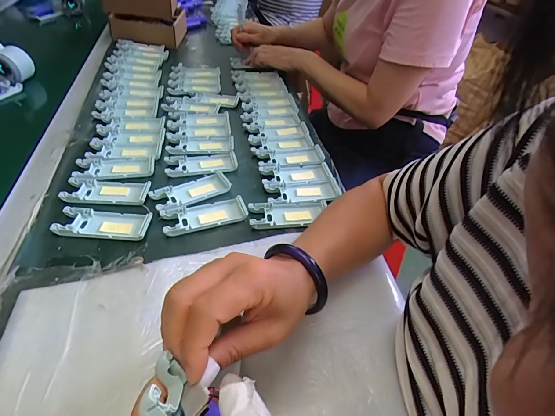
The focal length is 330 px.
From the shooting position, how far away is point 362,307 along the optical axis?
13.16 inches

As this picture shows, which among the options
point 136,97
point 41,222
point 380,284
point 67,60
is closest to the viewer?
point 380,284

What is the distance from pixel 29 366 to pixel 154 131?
1.254ft

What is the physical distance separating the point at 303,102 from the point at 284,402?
41.72 inches

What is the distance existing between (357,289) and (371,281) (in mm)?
19

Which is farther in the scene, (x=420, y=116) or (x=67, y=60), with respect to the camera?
(x=67, y=60)

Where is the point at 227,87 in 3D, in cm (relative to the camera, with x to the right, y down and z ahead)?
(-10.3, -25.2, 68.7)

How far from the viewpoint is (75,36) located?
1041mm

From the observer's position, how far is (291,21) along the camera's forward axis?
1556 millimetres

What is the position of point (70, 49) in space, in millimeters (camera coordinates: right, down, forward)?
(-640, -491, 1026)

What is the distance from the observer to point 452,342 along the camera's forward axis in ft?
0.778

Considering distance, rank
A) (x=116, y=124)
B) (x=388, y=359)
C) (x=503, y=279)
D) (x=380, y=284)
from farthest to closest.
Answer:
1. (x=116, y=124)
2. (x=380, y=284)
3. (x=388, y=359)
4. (x=503, y=279)

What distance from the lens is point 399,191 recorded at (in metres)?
0.336

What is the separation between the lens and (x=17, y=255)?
35.4 centimetres

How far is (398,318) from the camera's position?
325 millimetres

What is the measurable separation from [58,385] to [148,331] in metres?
0.074

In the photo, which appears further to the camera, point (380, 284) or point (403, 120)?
point (403, 120)

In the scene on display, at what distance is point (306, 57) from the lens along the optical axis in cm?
69.4

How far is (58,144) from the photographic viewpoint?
507 millimetres

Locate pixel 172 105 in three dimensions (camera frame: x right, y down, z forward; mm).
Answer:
(-197, -193, 619)

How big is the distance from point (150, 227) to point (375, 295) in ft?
0.908

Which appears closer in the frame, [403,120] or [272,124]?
[272,124]

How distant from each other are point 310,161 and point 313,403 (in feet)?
1.139
